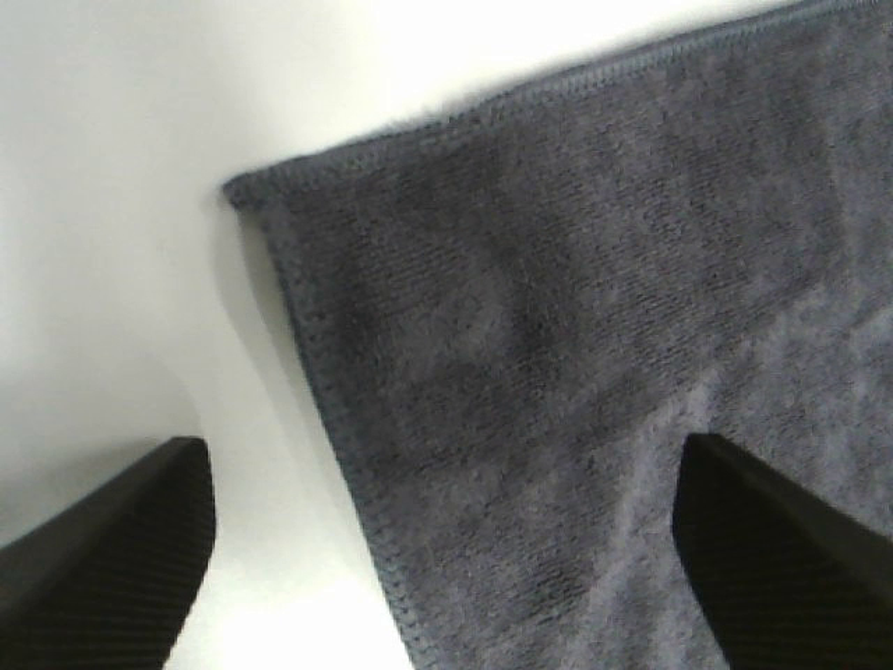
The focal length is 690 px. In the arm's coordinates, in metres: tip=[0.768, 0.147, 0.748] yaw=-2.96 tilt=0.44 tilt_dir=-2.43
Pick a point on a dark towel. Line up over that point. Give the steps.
Dark towel: at (631, 254)
Where the gripper would land: (397, 440)
Offset right in the picture ~ 0.058 m
Offset up in the picture ~ 0.038 m
Picture right, in the arm's axes = (cos(yaw), sin(yaw)) = (cos(-2.96), sin(-2.96)) = (-0.984, -0.181)
Picture up, in the arm's axes = (-sin(yaw), cos(yaw)) = (0.181, -0.984)
Move = offset right * picture right + offset up * picture up = 0.058 * (-0.984, -0.181) + 0.038 * (0.181, -0.984) = (-0.050, -0.048) m
Goal = tip + move = (0.768, 0.147) + (-0.050, -0.048) = (0.718, 0.099) m
Length of the move = sqrt((-0.050)**2 + (-0.048)**2) = 0.069 m
Lined up before moving (within 0.02 m)? 0.069 >= 0.02, so no
